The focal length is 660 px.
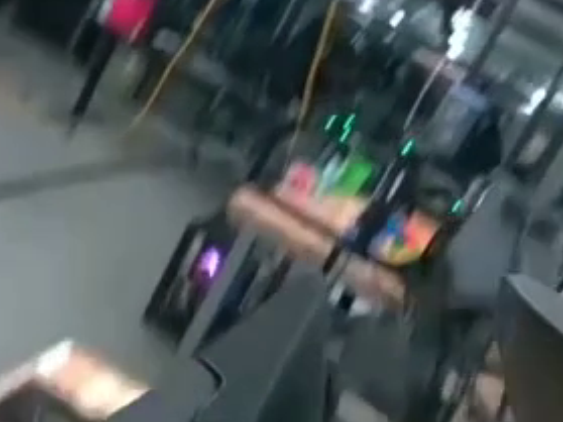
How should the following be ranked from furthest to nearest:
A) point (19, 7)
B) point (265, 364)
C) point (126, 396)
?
point (19, 7)
point (126, 396)
point (265, 364)

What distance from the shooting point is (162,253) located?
333.9 centimetres

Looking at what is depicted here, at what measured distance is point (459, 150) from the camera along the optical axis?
3.351 metres

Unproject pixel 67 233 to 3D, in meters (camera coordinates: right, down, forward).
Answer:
(-0.957, 0.098, 3.108)

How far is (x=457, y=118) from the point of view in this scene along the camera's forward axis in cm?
319.4

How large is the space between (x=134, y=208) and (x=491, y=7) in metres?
2.596

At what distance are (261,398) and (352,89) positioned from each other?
4467 millimetres

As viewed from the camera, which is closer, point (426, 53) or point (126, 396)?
point (126, 396)

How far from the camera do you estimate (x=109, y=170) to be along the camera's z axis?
13.190 feet

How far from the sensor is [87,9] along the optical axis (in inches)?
194.80

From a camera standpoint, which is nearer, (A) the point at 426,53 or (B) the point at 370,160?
(B) the point at 370,160

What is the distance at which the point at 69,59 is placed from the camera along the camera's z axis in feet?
16.624

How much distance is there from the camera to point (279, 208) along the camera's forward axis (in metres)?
2.061

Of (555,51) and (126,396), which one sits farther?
(555,51)

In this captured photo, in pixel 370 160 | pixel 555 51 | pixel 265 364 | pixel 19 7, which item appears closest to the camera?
pixel 265 364

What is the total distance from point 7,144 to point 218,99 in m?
1.484

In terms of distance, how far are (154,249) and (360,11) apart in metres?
2.153

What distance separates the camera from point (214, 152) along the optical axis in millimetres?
4914

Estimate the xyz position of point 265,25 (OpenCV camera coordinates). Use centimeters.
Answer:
(-9.7, -127.4, 449.6)

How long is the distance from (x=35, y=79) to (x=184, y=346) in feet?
10.553

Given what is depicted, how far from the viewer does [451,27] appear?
421.3 cm

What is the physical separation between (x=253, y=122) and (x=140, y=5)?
1067mm

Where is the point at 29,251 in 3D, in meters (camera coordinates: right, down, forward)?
(-1.019, 0.163, 2.819)
